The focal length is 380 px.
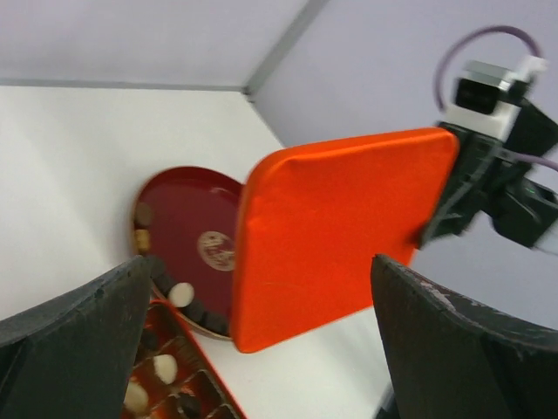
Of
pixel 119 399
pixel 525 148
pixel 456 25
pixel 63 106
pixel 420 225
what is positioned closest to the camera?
pixel 119 399

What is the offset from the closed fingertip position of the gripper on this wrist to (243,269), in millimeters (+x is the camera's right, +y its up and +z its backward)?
(-16, -21, -102)

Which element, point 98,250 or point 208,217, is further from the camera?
point 208,217

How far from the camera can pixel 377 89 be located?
34.39 inches

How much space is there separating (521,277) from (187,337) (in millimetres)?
744

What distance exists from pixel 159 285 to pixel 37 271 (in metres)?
0.136

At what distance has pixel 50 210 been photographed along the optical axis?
0.454 m

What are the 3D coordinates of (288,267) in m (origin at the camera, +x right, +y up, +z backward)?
(0.006, -0.042, -0.273)

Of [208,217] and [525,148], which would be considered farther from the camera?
[208,217]

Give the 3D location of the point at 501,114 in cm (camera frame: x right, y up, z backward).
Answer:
(20.6, 8.7, -35.5)

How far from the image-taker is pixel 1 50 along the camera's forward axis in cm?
49.8

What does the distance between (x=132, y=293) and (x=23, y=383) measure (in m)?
0.056

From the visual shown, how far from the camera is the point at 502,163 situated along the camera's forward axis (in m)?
0.391

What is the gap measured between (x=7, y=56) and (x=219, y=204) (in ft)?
1.227

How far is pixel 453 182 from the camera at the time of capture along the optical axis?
354mm

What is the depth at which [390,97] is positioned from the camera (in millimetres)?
865

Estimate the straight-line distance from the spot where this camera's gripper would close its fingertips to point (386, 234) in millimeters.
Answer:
195

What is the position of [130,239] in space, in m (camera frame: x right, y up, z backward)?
(-0.199, -0.040, -0.496)

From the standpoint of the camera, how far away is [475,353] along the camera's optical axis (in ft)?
0.244

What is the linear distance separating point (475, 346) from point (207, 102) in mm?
829

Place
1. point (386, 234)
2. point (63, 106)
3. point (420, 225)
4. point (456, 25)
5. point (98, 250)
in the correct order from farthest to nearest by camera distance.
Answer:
point (456, 25)
point (63, 106)
point (98, 250)
point (420, 225)
point (386, 234)

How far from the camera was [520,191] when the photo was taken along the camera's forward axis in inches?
16.20

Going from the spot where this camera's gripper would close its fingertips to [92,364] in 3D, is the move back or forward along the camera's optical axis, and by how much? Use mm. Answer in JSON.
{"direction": "back", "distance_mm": 56}

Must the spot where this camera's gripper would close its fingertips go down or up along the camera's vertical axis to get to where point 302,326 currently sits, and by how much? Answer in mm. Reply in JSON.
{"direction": "down", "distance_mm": 82}

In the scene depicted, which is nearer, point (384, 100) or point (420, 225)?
point (420, 225)

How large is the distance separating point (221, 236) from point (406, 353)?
516 mm

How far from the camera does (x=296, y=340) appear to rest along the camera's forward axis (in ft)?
1.914
